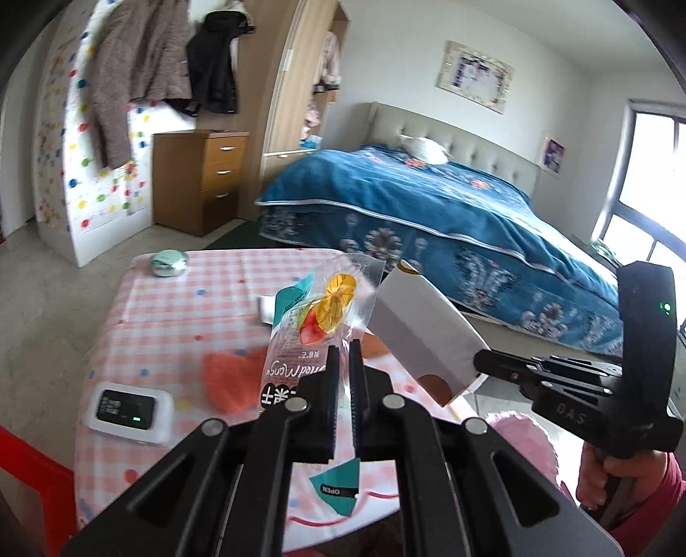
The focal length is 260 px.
Q1. Camera distance of the spot at pixel (549, 339)?
Options: 694 millimeters | 1251 millimeters | 2255 millimeters | 385 millimeters
A1. 694 millimeters

Q2. How far away does the spot at pixel (344, 147) sit from the point where this was shot?
Options: 2365 millimeters | 9385 millimeters | 3744 millimeters | 5928 millimeters
A2. 2365 millimeters

Q3. The spot at pixel (146, 127) or the spot at pixel (476, 125): which one is farther away from the camera?
Options: the spot at pixel (146, 127) | the spot at pixel (476, 125)
A3. the spot at pixel (476, 125)

